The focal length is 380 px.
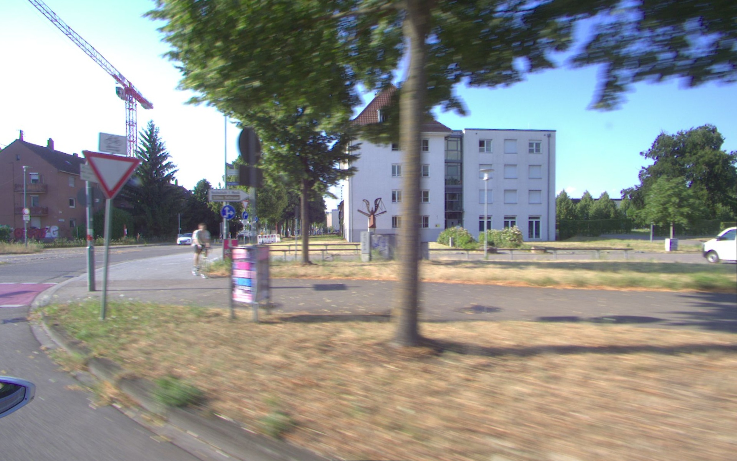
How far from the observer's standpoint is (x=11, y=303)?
830 cm

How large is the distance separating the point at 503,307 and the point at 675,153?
72286 millimetres

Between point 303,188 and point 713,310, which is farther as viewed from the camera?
point 303,188

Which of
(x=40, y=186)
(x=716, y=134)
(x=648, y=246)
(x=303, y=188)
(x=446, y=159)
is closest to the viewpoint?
(x=303, y=188)

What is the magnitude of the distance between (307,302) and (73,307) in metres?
4.30

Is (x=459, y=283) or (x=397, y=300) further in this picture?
(x=459, y=283)

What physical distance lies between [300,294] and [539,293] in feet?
17.9

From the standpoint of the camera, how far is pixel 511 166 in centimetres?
4222

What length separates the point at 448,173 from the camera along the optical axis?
42.4 meters

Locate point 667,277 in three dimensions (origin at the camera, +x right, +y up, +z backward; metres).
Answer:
(8.32, -1.07, -10.50)

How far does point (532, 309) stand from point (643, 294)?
3.18m

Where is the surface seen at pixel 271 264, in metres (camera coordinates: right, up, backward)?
(-1.75, -0.47, -6.78)

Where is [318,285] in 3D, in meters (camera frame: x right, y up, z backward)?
(-1.36, -1.23, -10.11)

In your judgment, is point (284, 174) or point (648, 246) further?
point (648, 246)

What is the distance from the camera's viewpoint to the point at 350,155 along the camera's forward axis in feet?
50.6

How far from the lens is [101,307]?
7.10 meters

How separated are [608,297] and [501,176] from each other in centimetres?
3632

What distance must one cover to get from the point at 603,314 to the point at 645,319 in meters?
0.57

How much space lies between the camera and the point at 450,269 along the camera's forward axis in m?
13.2

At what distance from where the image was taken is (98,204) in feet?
34.4

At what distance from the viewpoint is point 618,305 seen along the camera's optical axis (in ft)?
23.2

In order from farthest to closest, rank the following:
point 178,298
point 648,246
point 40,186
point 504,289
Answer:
point 40,186
point 648,246
point 504,289
point 178,298

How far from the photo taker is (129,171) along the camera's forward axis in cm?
644
